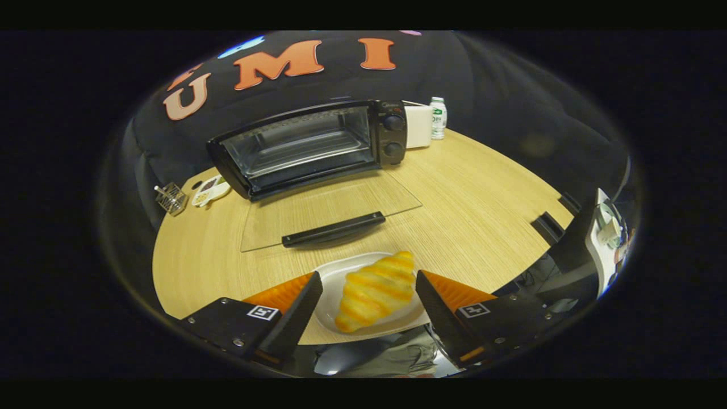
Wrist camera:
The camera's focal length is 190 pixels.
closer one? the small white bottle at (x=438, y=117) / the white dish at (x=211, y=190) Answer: white dish
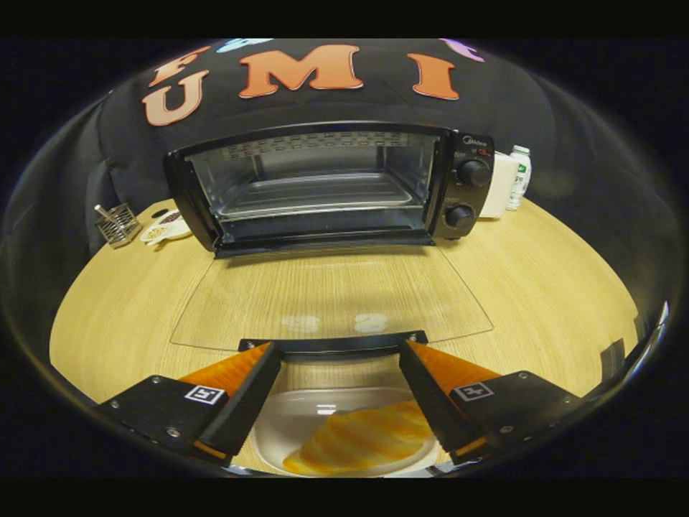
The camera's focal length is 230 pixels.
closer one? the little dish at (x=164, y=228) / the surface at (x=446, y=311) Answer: surface at (x=446, y=311)
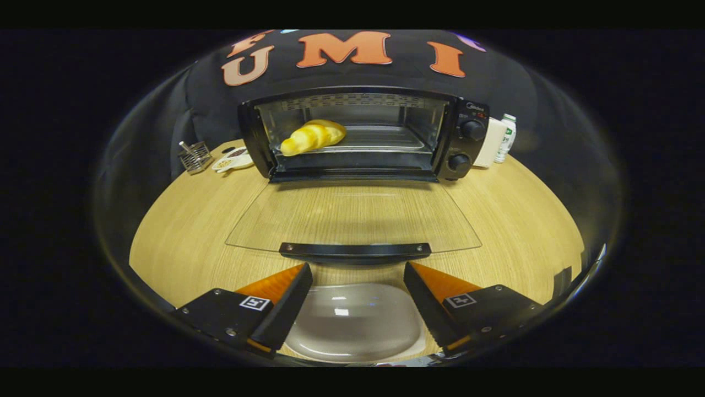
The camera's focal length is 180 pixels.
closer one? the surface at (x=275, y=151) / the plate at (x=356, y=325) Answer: plate at (x=356, y=325)
